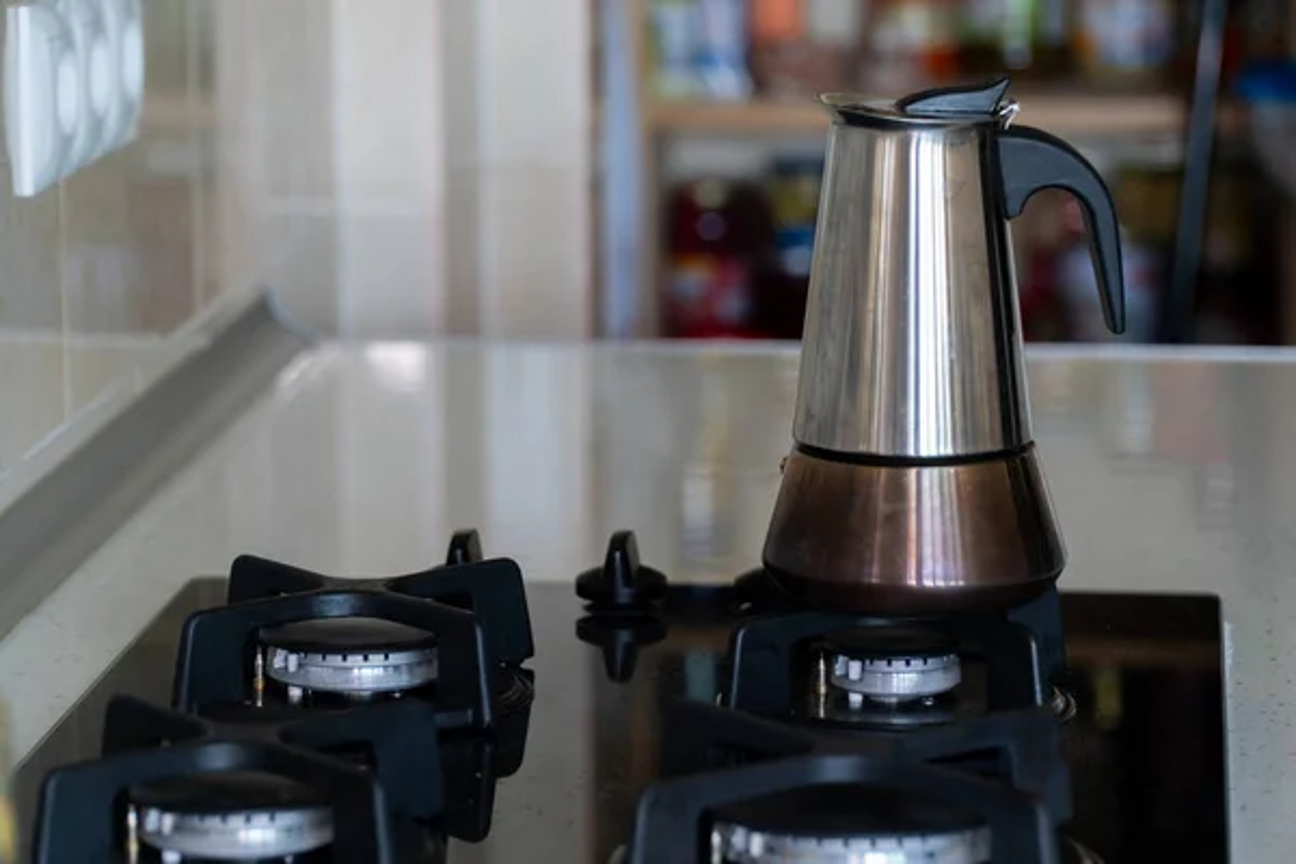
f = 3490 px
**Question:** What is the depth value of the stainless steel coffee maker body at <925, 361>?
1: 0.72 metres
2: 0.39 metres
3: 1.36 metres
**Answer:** 3

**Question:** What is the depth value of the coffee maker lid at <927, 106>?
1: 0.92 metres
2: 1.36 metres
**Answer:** 2

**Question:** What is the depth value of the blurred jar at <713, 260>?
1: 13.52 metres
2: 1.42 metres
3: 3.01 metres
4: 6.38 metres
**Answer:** 3

